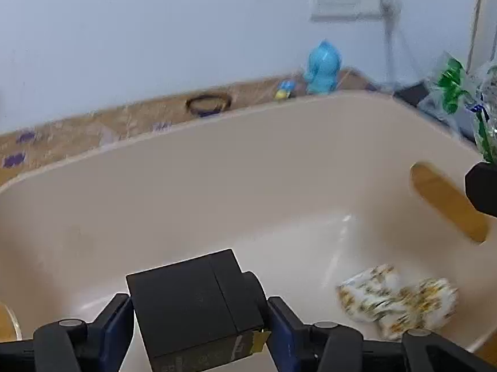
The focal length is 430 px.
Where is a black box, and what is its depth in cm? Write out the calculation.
Location: (197, 313)
Opposite edges: (140, 331), (264, 294)
Apparent size = √((264 - 140)² + (331 - 294)²) = 129 px
Physical size ≈ 4.2 cm
Depth = focal length × physical size / apparent size = 430 × 4.2 / 129 = 14.0 cm
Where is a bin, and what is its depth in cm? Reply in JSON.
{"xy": [142, 196], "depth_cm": 28.9}
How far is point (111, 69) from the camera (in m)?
0.55
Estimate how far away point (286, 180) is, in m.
0.33
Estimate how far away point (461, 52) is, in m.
0.71
